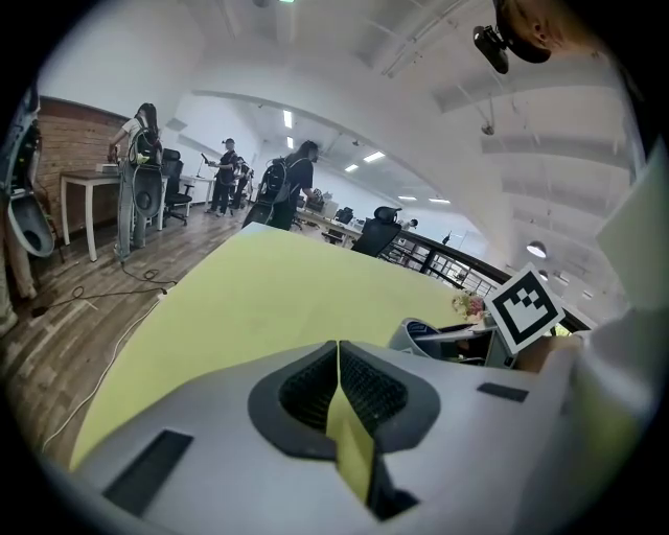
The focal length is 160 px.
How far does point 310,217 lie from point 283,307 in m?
1.80

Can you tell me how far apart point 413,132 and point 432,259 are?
2.32 meters

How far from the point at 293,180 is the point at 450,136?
10.239ft

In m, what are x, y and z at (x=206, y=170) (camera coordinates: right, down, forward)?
(-2.812, -2.100, 2.577)

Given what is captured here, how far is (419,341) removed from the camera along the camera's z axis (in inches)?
7.35

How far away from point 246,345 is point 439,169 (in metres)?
3.56

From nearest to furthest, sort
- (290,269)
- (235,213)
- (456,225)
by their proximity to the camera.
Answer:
(290,269) → (235,213) → (456,225)

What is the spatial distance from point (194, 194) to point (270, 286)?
4.00 meters

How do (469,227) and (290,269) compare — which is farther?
(469,227)

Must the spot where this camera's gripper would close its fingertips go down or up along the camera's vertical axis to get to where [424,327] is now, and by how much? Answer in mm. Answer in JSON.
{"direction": "down", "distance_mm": 36}

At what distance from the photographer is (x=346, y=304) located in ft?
0.91

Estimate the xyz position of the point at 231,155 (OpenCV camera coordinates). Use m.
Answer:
(-2.303, -2.488, 2.719)

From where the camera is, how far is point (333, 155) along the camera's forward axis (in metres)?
4.83

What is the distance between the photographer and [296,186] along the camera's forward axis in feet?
4.83

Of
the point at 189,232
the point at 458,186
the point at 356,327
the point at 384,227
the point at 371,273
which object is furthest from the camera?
the point at 458,186

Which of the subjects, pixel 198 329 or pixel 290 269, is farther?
pixel 290 269

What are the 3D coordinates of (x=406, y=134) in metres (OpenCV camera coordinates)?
(1.156, -2.151, 1.992)

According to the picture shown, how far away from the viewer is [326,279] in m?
0.34

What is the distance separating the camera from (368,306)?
11.84 inches

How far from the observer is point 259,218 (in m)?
1.46

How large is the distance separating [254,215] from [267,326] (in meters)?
1.62

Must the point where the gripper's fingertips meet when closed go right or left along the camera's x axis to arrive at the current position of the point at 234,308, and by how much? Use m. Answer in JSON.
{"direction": "left", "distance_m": 0.128}

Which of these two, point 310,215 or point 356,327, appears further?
point 310,215

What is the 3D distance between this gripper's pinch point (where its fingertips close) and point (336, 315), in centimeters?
13.0

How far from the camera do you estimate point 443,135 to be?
2063 mm

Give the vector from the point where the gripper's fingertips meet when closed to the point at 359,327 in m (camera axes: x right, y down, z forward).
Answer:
(0.029, 0.039, 0.118)

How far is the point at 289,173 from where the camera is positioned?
1.41m
